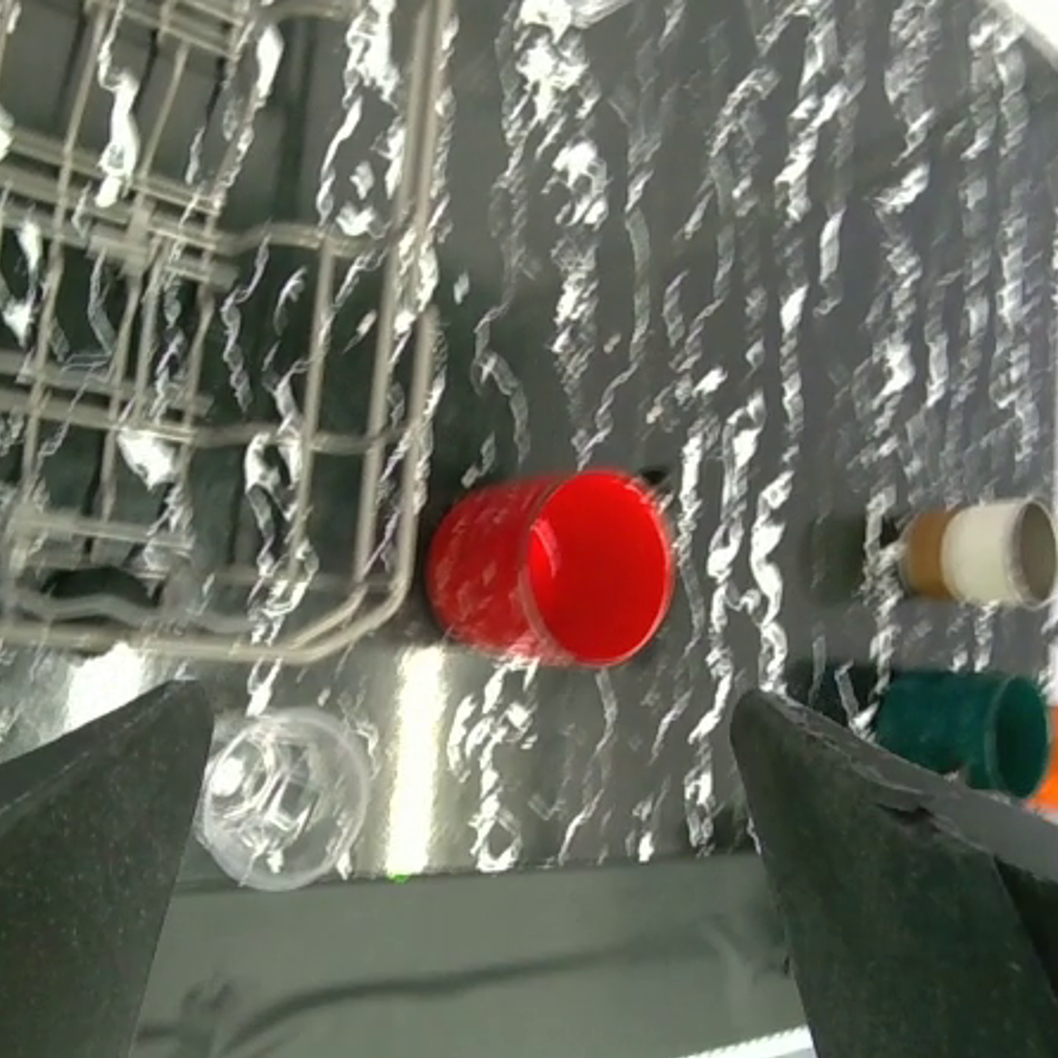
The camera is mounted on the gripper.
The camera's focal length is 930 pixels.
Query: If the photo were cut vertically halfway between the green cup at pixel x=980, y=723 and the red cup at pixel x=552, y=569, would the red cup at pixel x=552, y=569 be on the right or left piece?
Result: Left
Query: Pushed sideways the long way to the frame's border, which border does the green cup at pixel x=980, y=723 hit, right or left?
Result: Left
